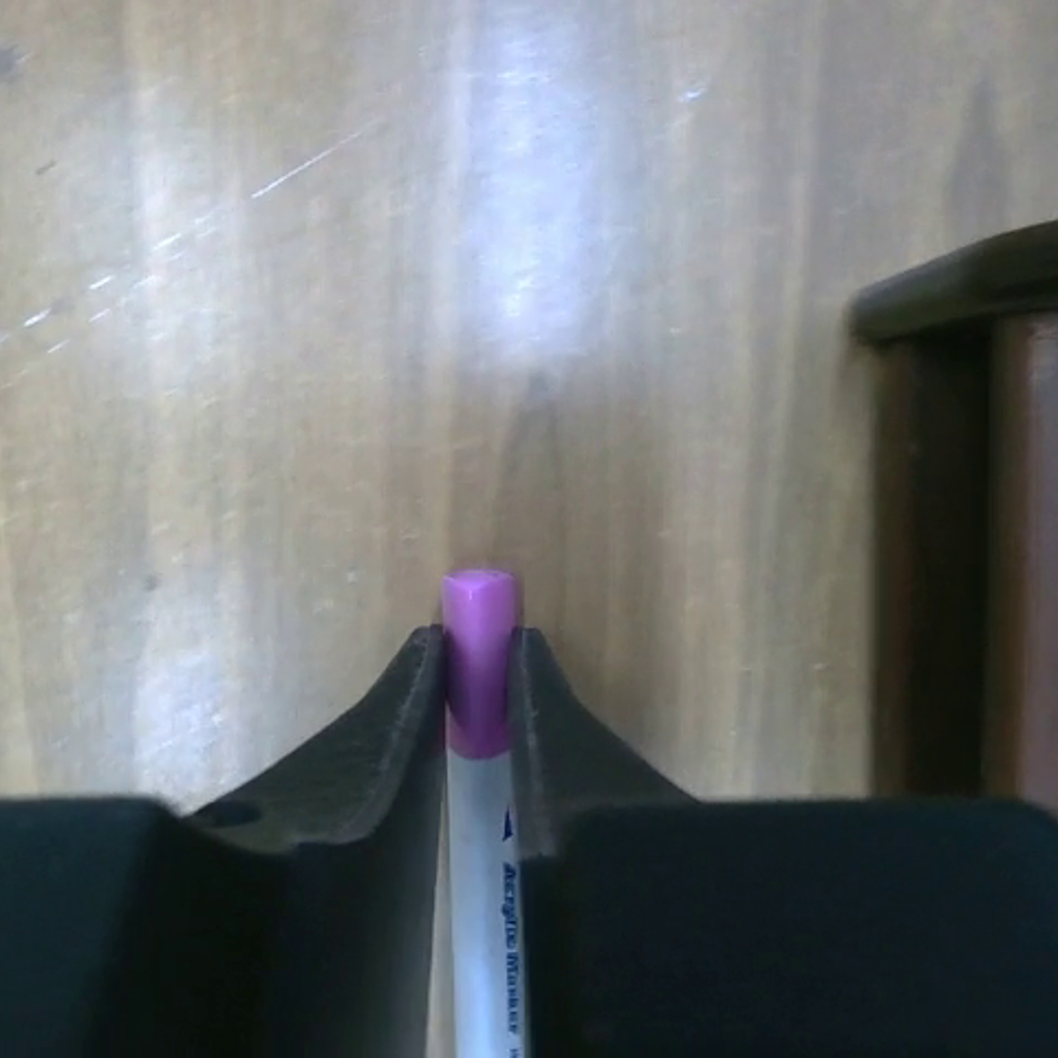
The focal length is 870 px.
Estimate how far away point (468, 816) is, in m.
0.146
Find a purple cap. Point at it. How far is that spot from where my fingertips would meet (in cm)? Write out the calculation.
Where the fingertips would meet: at (477, 648), depth ~ 14.9 cm
Purple cap: at (479, 596), depth ~ 14.2 cm
Ahead = object depth - fingertip depth = 14.2 - 14.9 = -0.7 cm
Right of the fingertips ~ 0.1 cm
Down from the fingertips ~ -0.9 cm
Distance = sqrt(ahead**2 + right**2 + down**2) = sqrt((-0.7)**2 + 0.1**2 + (-0.9)**2) = 1.1 cm
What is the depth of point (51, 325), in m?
0.146
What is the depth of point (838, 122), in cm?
14.2
